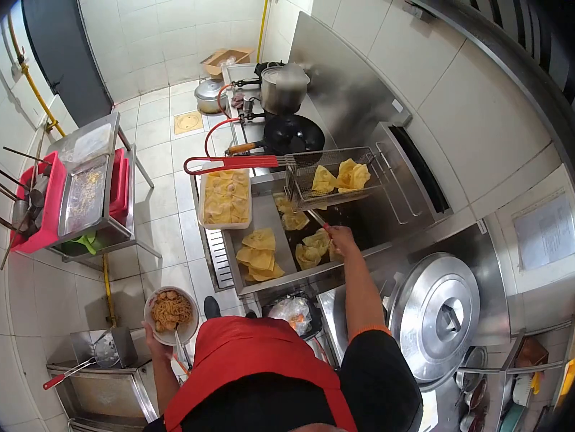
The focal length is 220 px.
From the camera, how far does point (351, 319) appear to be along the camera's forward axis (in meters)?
0.47

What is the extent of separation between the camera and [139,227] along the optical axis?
5.030 ft

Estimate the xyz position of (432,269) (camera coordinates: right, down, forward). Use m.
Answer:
(0.501, 0.176, 0.621)

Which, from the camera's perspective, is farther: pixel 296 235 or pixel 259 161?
pixel 296 235

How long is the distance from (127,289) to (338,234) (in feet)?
5.17

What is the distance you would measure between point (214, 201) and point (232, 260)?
200 millimetres

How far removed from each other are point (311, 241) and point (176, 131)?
192.7 centimetres

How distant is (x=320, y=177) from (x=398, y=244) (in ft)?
1.36

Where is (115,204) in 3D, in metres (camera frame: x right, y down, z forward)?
(-0.854, -0.066, 0.856)

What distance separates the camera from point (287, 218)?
877 mm

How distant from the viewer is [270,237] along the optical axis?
0.78 metres

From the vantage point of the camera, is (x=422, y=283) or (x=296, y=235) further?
(x=296, y=235)

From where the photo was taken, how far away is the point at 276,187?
37.07 inches

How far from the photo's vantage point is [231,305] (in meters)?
1.43

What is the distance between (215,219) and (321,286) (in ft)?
3.80

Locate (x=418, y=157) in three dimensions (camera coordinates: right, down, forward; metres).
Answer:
(0.462, -0.209, 0.658)

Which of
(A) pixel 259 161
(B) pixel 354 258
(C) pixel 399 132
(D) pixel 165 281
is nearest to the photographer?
(A) pixel 259 161

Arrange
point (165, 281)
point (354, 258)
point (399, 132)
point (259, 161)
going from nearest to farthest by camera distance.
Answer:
1. point (259, 161)
2. point (354, 258)
3. point (399, 132)
4. point (165, 281)

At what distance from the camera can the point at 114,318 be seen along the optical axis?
1121 millimetres

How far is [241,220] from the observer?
705 millimetres

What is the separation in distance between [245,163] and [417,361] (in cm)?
78.9

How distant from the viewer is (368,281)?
532 millimetres
